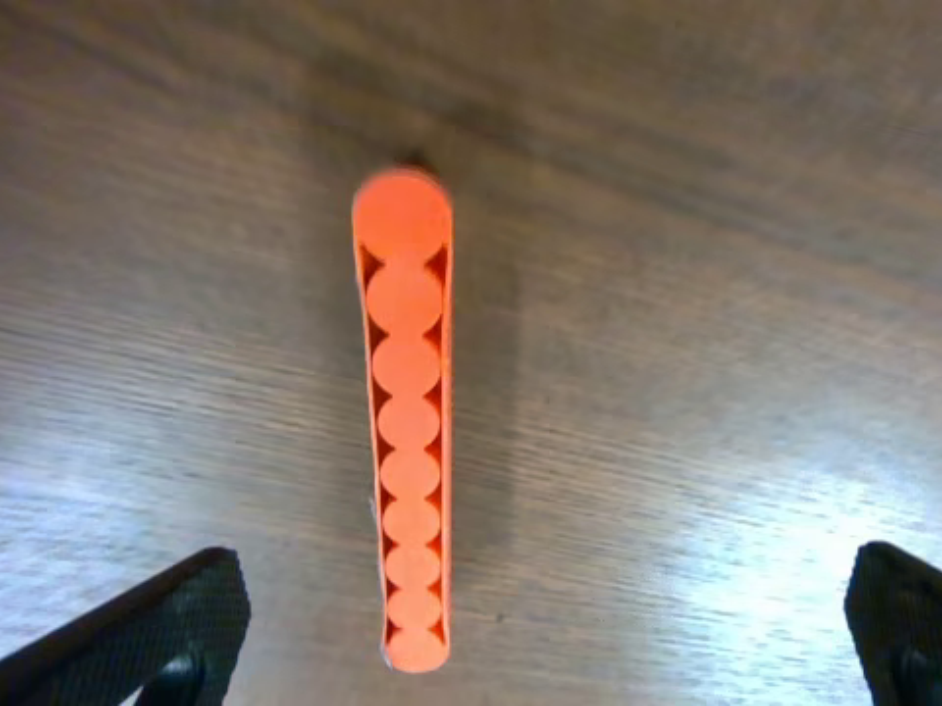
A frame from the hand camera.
Along the camera's viewing axis, the orange scraper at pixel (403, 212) is 121 millimetres out.
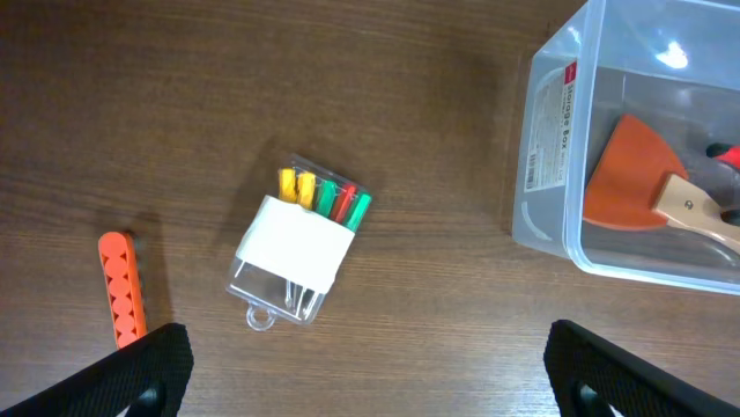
Along the camera's viewing axis, the orange scraper at pixel (643, 197) is 310 millimetres out.
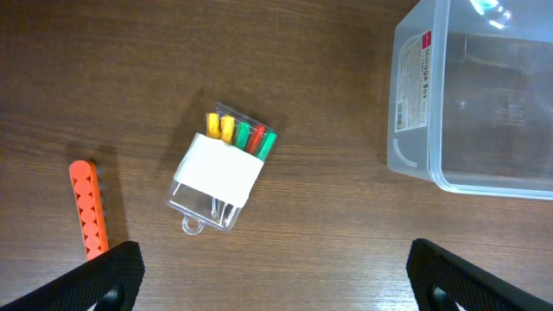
Along the camera's viewing axis, the container at pixel (471, 117) is 317 millimetres out.
